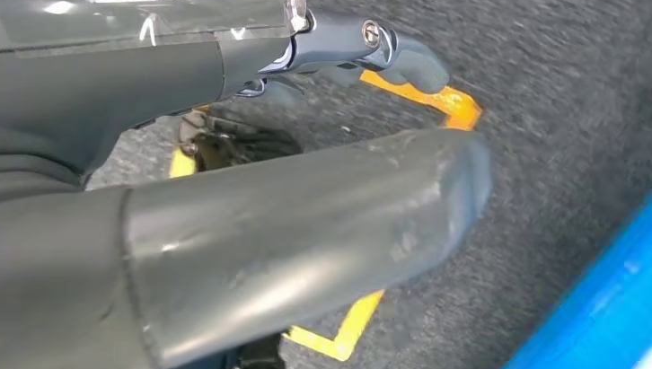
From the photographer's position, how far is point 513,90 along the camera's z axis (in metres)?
0.28

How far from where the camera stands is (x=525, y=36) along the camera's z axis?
0.890ft

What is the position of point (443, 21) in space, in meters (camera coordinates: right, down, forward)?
(0.087, -0.120, 0.278)

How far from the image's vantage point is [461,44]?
28.1 cm

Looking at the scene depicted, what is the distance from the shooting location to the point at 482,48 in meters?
0.28

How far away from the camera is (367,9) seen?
284mm

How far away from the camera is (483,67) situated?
28.3cm

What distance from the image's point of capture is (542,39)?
270 millimetres

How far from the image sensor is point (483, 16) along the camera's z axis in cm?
27.2

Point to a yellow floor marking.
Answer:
[431,103]
